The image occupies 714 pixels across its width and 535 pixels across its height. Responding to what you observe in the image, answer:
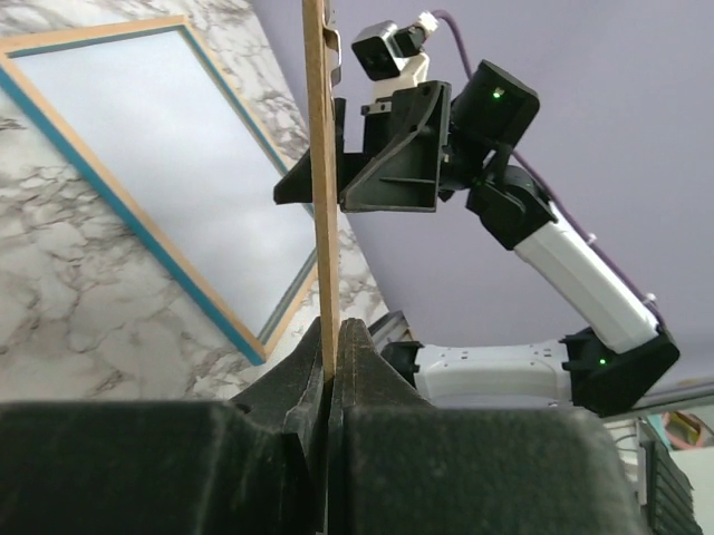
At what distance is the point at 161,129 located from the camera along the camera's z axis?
575 mm

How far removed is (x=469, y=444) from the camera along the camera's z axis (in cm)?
3.2

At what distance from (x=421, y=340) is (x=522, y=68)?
1.829 feet

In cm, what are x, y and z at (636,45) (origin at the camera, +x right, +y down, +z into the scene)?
(42.8, -35.3, 66.9)

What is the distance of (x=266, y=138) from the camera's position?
0.76 m

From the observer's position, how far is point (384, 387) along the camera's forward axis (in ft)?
0.28

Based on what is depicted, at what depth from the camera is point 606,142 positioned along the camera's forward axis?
71.7cm

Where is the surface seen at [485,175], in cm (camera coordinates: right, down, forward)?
(12.4, -9.6, 42.8)

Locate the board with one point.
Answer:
(324, 167)

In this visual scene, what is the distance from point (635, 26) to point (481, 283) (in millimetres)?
484

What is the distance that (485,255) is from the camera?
2.781 feet

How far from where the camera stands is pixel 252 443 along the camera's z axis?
0.04 m

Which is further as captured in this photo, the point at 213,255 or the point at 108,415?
the point at 213,255

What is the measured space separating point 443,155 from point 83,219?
36.8 centimetres

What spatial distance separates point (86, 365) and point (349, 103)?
68.9cm

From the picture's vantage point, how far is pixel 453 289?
89.1 cm

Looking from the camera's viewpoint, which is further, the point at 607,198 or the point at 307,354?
the point at 607,198

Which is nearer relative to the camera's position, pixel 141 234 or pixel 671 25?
pixel 141 234
